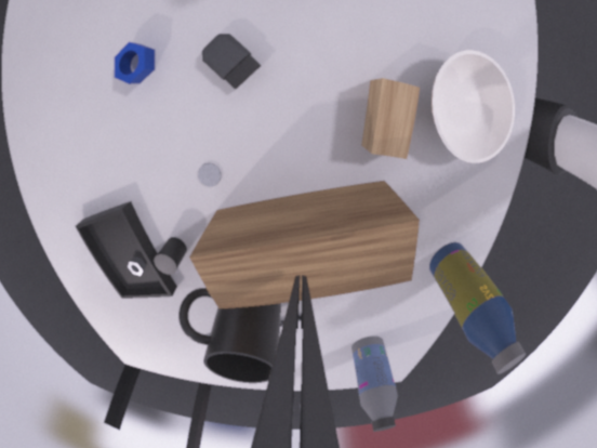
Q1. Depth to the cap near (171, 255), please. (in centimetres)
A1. Maybe 20.2 cm.

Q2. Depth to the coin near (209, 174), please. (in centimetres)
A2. Maybe 19.0 cm.

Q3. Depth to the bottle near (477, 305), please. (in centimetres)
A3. Maybe 16.1 cm.

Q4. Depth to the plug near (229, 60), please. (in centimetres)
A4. Maybe 13.6 cm.

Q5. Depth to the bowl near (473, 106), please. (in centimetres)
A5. Maybe 15.4 cm.

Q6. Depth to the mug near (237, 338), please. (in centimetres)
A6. Maybe 17.8 cm.

